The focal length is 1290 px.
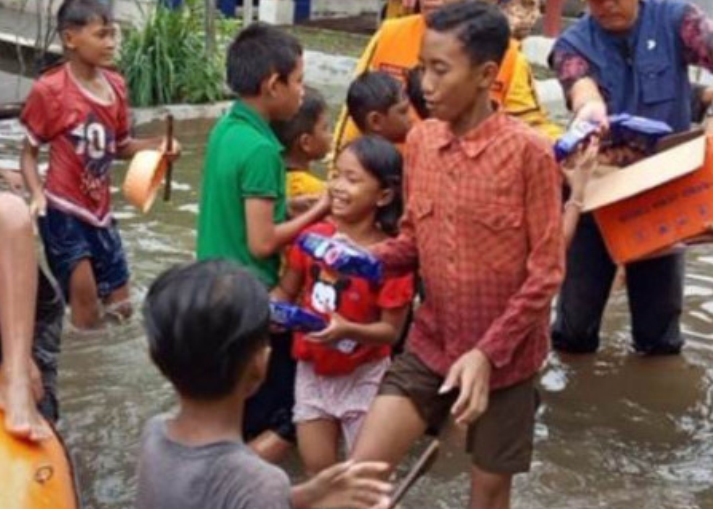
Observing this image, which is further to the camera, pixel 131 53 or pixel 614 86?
pixel 131 53

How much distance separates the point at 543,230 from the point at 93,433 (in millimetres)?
2316

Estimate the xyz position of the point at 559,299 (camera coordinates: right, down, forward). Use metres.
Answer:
(0.94, 0.21, 5.95)

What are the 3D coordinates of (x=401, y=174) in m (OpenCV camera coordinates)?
(0.14, -0.25, 3.97)

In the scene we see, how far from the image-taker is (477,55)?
339cm

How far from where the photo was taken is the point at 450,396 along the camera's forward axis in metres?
3.77

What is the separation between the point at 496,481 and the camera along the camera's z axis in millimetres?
3767

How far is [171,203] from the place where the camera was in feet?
27.5

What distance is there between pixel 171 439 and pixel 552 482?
2712mm

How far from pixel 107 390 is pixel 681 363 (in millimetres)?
2604

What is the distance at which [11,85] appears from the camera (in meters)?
13.2

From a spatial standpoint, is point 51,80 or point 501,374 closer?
point 501,374

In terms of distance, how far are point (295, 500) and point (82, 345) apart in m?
3.71

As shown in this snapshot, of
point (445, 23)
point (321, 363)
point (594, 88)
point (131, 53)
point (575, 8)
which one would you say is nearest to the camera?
point (445, 23)

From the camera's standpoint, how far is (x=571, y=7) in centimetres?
2008

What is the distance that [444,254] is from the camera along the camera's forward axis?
3613 mm

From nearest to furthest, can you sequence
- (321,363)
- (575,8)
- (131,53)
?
(321,363), (131,53), (575,8)

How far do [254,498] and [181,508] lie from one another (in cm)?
15

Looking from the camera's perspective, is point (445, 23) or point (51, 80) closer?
point (445, 23)

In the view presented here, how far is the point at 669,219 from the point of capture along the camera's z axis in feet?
14.6

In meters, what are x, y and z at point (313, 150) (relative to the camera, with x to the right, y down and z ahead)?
(-0.15, -0.36, 4.42)

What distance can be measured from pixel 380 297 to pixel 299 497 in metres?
1.64

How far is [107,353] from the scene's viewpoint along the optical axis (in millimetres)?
5803
